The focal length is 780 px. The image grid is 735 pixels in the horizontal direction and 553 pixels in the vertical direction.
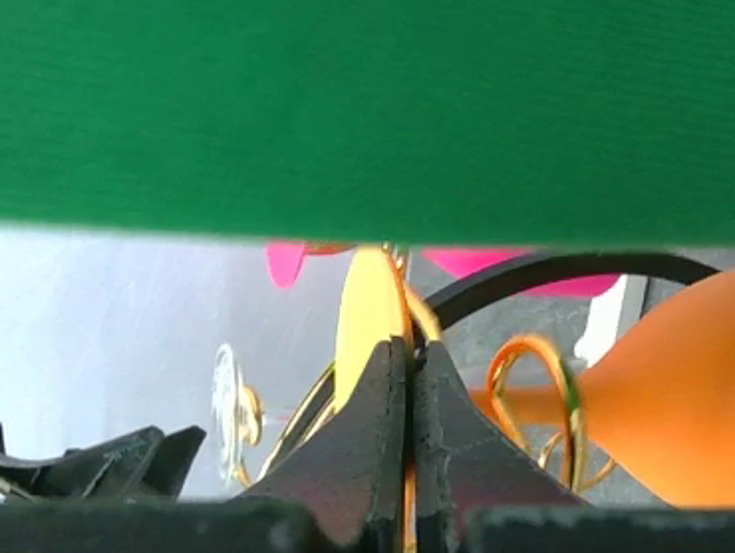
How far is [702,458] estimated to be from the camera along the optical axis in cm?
16.6

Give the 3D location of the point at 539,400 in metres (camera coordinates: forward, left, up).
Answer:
(0.167, -0.038, -0.027)

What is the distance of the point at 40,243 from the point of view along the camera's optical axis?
0.87 meters

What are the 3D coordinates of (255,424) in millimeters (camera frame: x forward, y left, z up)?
(372, 53, -70)

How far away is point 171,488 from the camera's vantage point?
63.4 centimetres

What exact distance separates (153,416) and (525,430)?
79.7 cm

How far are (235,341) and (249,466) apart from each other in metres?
0.55

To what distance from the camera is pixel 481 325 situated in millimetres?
733

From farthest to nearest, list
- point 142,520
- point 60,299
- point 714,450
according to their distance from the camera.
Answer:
point 60,299
point 714,450
point 142,520

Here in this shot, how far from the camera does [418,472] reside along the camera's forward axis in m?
0.09

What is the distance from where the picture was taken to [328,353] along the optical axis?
3.188 feet

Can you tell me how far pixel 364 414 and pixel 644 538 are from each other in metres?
0.07

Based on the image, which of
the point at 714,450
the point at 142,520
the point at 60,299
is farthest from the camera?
the point at 60,299

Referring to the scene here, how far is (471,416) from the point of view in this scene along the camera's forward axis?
4.07 inches

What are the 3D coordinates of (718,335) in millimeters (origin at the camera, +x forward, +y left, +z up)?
(173, -81, -14)

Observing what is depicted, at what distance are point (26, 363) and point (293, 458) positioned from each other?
0.86 m

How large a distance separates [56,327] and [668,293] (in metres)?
0.66

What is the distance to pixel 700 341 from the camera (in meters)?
0.17

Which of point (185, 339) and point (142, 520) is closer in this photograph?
point (142, 520)

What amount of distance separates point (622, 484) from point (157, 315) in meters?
0.57

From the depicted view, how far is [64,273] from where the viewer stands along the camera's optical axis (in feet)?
2.87

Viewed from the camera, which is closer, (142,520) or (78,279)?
(142,520)
